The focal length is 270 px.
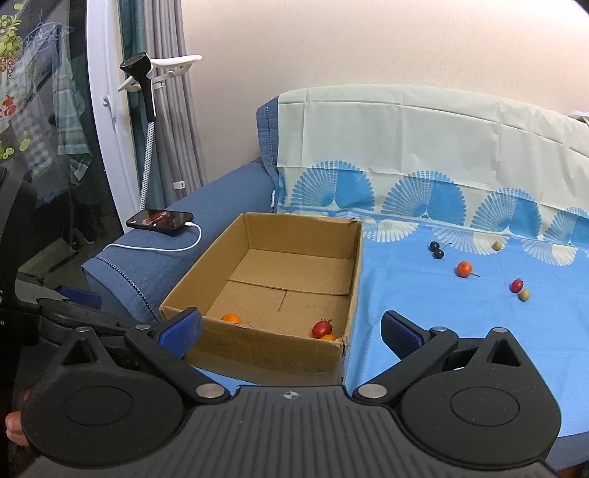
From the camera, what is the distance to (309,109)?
31.80 inches

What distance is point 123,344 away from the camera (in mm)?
79

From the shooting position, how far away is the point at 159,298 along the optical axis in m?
0.458

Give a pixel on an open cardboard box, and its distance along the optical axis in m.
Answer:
[265,353], 0.359 m

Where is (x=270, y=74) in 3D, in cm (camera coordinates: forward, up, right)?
(92.6, 67.2, -8.4)

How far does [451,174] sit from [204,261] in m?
0.726

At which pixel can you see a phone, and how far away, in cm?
(160, 220), 55.8 cm

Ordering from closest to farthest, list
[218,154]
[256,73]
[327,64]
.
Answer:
[327,64] < [256,73] < [218,154]

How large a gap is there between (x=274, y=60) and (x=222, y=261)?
2.675ft

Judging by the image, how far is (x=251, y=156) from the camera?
1154 mm

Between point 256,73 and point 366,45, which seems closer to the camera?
point 366,45

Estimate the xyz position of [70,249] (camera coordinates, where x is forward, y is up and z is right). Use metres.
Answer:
(1.587, -0.020, -1.665)

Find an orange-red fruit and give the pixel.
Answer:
(464, 269)

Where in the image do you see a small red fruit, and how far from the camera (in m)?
(516, 285), 0.489 m

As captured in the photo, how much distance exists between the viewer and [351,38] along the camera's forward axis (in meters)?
0.752

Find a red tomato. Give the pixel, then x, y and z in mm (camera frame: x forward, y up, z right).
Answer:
[321, 328], at (434, -133, 48)

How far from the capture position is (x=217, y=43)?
2.982 feet

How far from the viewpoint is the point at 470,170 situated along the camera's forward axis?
2.264ft

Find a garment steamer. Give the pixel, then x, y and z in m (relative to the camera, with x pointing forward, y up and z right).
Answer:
(142, 74), at (0.691, 0.579, -0.502)

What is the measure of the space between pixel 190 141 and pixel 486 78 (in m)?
1.244

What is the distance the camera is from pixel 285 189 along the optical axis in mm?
909

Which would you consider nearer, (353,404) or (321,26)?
(353,404)

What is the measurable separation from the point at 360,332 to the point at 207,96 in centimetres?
113.6
